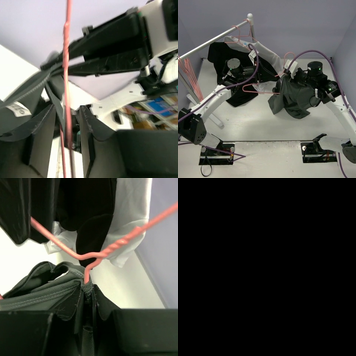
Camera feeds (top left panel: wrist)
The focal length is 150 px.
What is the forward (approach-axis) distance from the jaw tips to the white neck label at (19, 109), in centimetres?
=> 1.7
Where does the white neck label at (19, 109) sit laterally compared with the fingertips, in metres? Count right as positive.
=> -0.062
